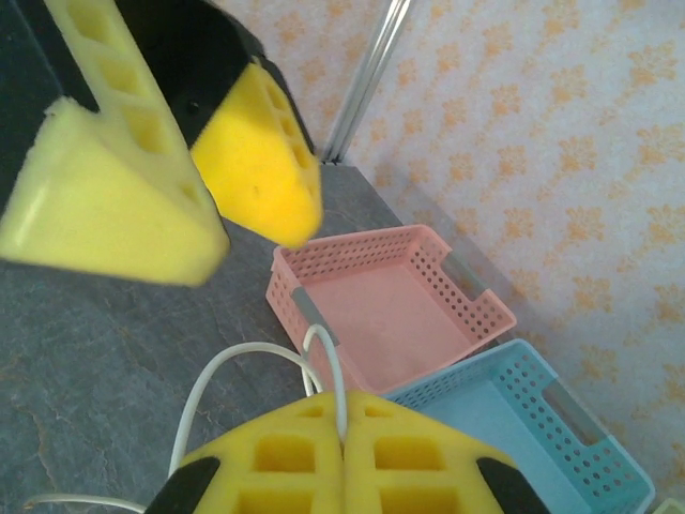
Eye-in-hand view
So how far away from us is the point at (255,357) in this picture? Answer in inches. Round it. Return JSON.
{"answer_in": 19}
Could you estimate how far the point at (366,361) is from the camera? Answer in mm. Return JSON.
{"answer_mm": 523}
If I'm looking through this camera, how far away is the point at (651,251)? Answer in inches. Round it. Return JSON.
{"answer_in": 20}
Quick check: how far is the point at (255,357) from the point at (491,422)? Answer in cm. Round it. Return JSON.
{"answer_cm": 31}
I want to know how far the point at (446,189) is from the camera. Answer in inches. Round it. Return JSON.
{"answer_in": 29}
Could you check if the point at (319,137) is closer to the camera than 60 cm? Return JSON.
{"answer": false}
